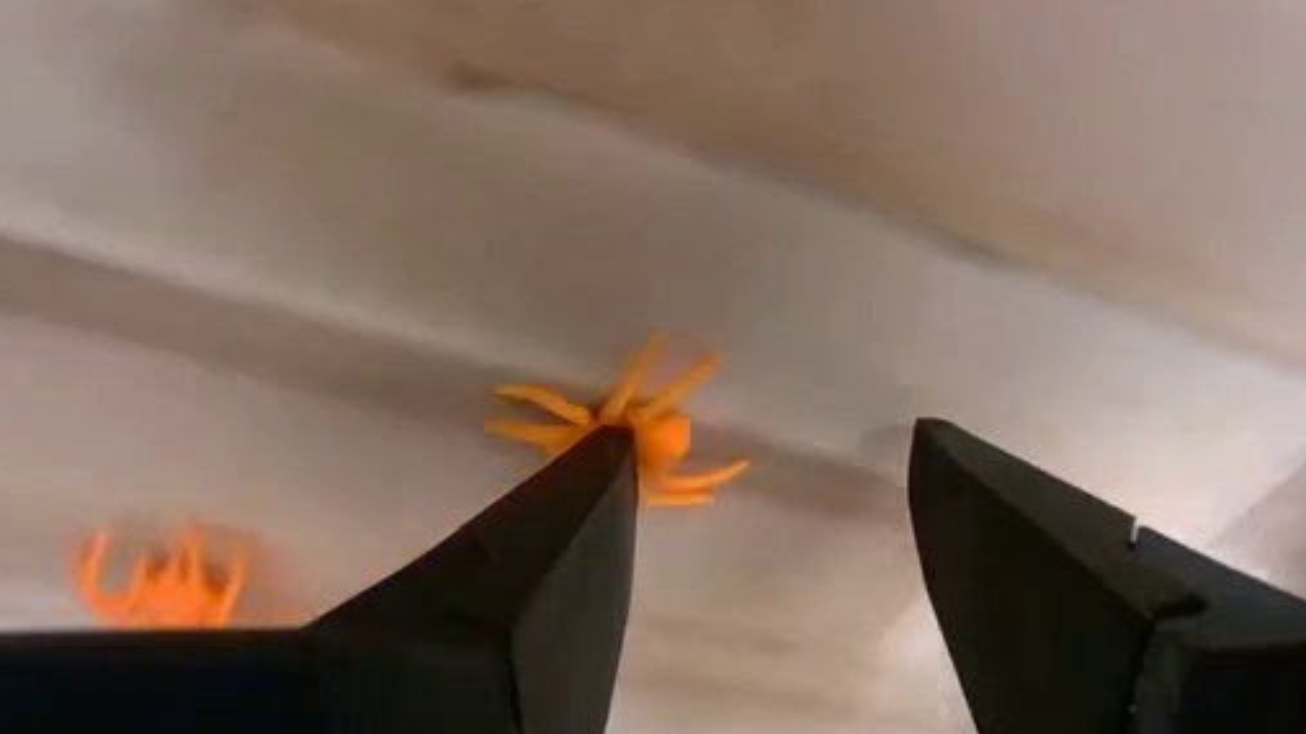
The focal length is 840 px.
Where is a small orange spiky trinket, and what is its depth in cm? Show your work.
Pixel: (184, 591)
Opposite edges: (81, 578), (246, 578)
Apparent size = 246 - 81 = 165 px
True size ~ 2.4 cm
Depth = focal length * true size / apparent size = 840 * 2.4 / 165 = 12.2 cm
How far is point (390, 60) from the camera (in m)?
0.080
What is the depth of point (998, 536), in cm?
7.9
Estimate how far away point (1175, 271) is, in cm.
9.8
